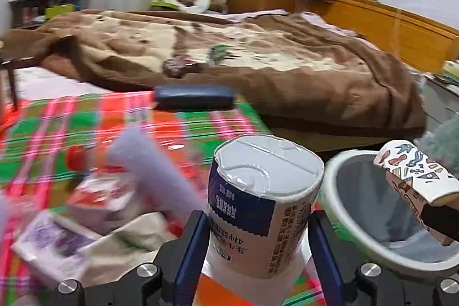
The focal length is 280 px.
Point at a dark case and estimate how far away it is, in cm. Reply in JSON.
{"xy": [194, 96], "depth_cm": 45.8}
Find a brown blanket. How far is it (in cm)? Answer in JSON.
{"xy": [263, 55], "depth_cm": 111.7}
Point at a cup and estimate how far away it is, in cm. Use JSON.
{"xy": [421, 177], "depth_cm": 15.2}
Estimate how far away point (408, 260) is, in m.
0.249
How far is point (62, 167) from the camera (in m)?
0.276
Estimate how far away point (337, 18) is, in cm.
187.5
